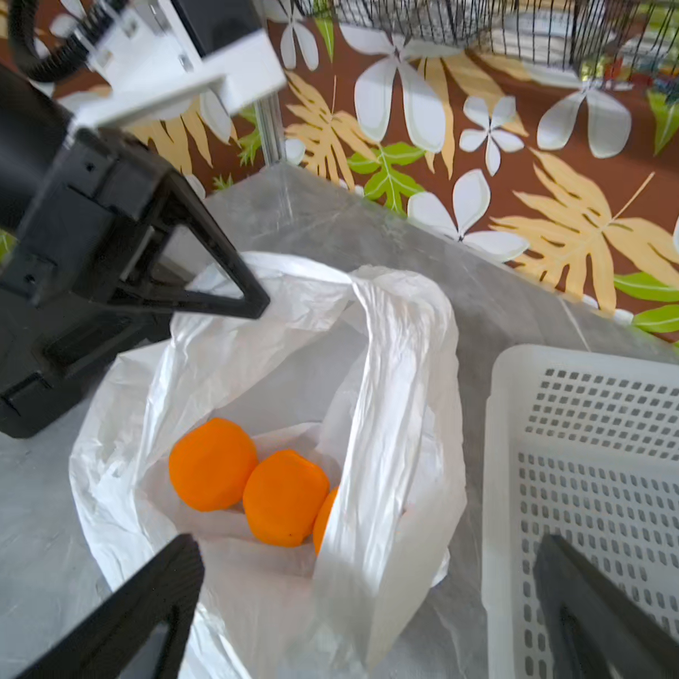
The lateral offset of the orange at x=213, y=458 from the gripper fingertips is 6 inches to the left.
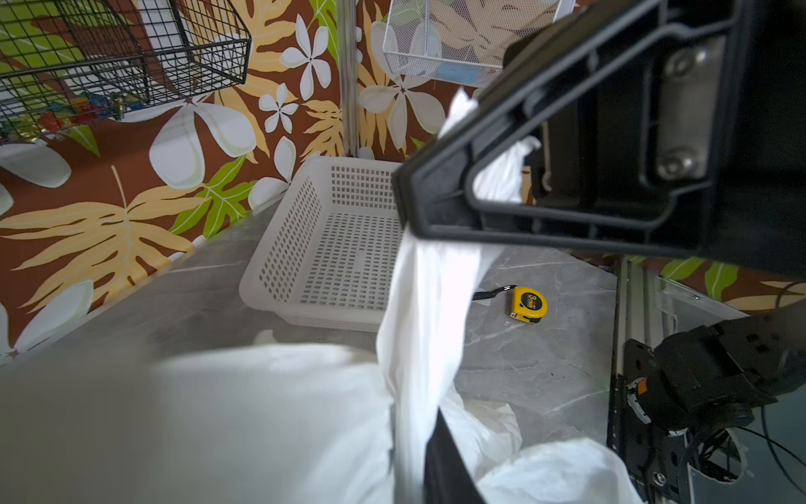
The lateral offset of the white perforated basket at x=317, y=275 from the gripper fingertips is 6 inches to the left.
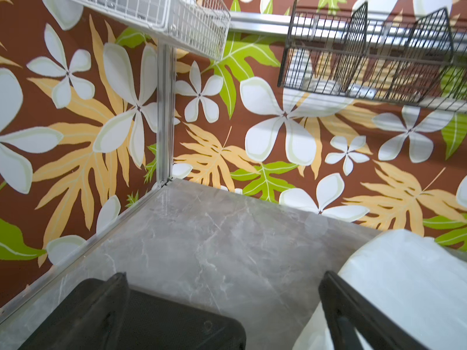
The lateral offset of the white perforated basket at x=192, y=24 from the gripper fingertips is 2 inches to the left.
